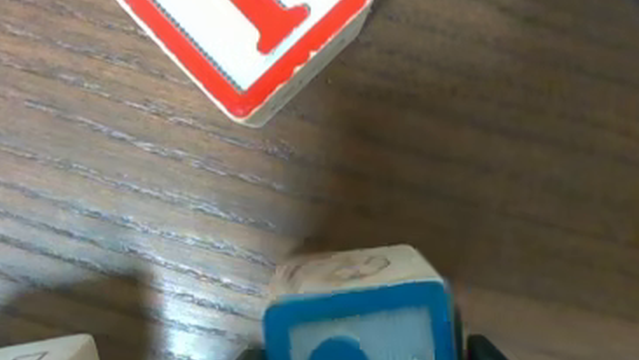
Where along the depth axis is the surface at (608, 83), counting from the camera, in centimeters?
11.7 centimeters.

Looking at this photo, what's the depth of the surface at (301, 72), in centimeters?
9.0 centimeters.

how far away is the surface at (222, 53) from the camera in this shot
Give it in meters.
0.086 meters.

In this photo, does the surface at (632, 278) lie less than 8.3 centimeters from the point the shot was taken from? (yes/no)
No.

